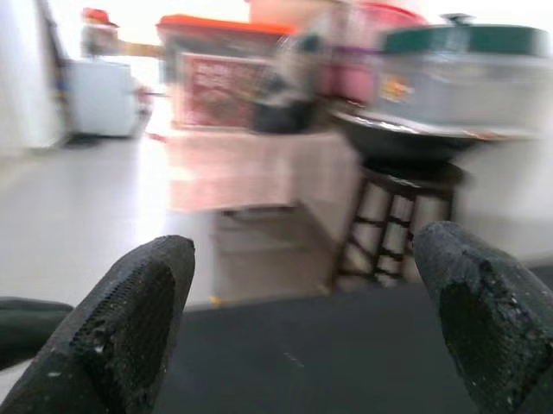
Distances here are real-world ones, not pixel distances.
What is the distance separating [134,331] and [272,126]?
36.52 inches

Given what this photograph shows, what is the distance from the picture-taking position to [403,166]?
0.83m

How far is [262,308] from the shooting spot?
0.30m

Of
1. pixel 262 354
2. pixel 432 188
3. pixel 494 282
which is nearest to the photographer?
pixel 494 282

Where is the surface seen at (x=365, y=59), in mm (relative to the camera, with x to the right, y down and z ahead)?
(244, -395, 957)

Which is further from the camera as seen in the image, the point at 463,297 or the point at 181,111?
the point at 181,111

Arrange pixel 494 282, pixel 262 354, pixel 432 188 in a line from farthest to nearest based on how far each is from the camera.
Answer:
pixel 432 188, pixel 262 354, pixel 494 282

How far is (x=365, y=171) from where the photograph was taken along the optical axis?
2.816 ft

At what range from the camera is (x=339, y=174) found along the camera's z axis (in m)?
1.05

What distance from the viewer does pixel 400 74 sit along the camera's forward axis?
32.03 inches

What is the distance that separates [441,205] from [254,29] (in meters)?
0.64

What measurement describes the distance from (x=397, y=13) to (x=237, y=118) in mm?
505

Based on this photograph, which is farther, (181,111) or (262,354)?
(181,111)

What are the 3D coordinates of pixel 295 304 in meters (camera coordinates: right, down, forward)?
(0.017, 0.088, 0.306)

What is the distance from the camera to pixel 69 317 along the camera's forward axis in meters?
0.07

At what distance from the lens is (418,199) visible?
941 millimetres

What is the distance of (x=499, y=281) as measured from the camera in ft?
0.22

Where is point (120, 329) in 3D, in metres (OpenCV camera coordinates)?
(-0.028, 0.023, 0.062)

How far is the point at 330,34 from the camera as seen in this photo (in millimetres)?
1011

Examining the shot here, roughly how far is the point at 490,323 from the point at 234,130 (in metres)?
0.94

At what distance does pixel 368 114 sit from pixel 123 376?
90.1 centimetres

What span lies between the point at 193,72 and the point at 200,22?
12.0 centimetres

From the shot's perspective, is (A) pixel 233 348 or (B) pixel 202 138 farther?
(B) pixel 202 138
